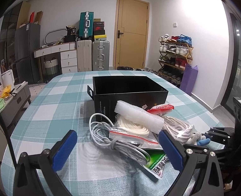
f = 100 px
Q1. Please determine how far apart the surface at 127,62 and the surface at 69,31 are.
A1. I get 165.4 cm.

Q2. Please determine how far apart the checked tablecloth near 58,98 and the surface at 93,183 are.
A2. I get 28.5 cm.

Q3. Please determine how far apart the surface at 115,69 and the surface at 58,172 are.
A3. I get 252.8 cm.

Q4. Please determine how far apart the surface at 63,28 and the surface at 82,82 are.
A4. I get 210.6 cm.

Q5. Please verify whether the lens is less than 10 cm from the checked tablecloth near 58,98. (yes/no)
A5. no

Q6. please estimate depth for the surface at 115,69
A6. About 247.0 cm.

